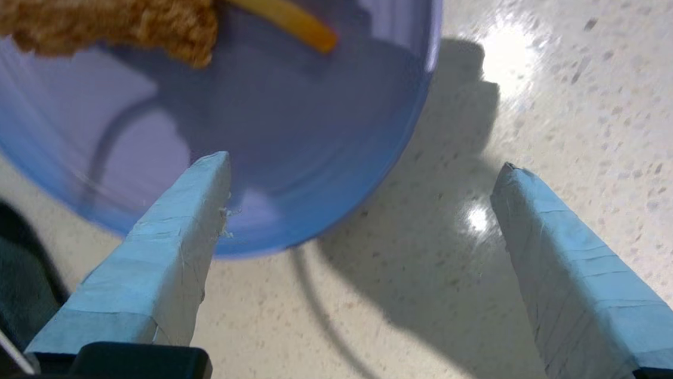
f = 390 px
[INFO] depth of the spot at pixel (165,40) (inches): 5.2
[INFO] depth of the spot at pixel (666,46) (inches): 5.2
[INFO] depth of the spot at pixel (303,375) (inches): 9.3
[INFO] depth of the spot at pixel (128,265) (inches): 3.1
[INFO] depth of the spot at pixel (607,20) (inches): 5.2
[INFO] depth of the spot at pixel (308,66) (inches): 5.8
